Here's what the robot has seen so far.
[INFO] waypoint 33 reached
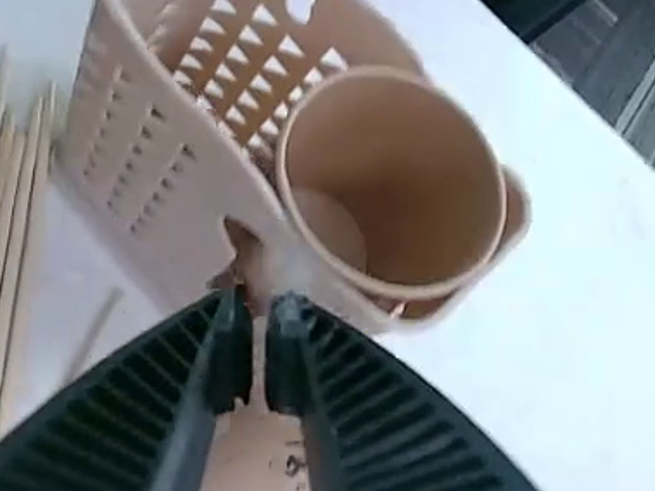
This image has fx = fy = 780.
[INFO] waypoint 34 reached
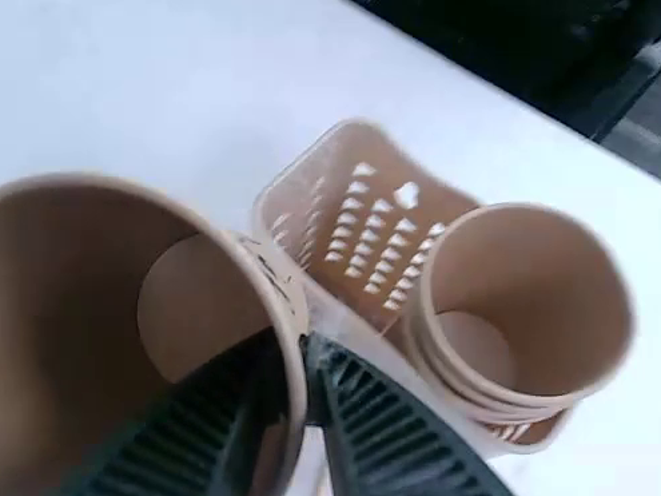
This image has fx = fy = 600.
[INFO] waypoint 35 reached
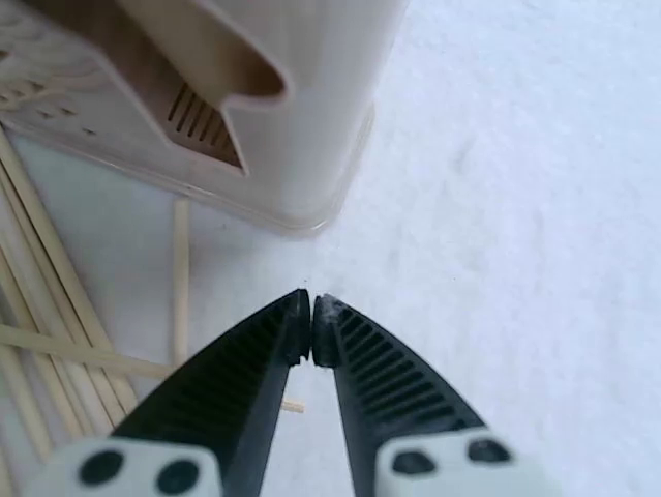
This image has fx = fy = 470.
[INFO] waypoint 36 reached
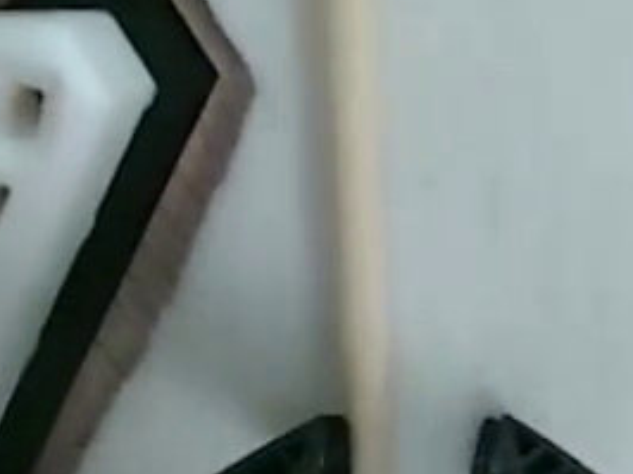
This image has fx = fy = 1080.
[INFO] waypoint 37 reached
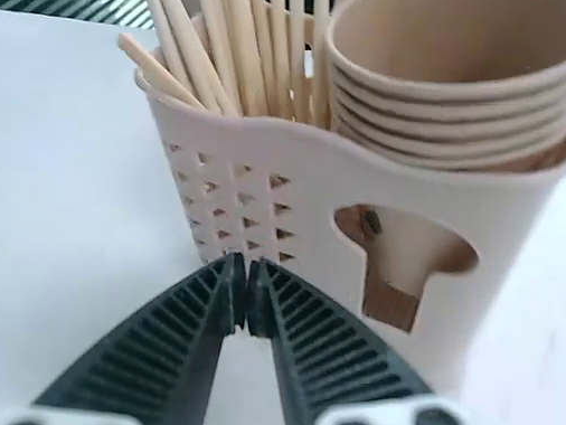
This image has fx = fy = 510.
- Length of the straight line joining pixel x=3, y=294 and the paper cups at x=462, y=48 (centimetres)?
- 29.8 cm
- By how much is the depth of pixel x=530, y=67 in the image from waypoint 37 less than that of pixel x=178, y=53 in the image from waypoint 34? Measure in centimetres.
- 30.6 cm
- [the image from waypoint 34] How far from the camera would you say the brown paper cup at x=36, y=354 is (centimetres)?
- 15.5 cm
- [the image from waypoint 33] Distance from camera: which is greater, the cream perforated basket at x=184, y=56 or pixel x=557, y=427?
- pixel x=557, y=427
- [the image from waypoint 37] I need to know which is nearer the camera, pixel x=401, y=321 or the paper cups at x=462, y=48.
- the paper cups at x=462, y=48
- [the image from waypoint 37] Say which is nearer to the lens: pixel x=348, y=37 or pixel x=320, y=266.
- pixel x=348, y=37
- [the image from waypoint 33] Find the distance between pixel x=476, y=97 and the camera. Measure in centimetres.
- 47.0 cm
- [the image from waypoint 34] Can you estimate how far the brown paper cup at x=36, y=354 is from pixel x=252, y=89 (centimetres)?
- 35.4 cm
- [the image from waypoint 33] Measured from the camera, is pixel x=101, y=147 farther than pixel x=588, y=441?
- no
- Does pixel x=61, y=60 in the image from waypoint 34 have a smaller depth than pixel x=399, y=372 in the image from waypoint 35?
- no
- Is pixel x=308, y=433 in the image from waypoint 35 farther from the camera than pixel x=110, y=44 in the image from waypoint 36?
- yes
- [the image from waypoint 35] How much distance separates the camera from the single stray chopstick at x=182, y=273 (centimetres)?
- 18.3 cm
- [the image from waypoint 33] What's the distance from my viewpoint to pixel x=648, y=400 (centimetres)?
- 46.2 cm
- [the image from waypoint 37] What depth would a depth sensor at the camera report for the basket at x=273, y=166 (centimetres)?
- 18.5 cm
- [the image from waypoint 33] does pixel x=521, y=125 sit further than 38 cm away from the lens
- yes
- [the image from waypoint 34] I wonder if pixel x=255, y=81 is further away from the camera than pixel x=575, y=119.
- no
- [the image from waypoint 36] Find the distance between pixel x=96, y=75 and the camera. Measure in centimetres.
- 10.4 cm
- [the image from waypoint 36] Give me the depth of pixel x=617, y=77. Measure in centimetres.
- 11.2 cm
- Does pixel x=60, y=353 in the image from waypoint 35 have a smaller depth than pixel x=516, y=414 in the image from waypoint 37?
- yes
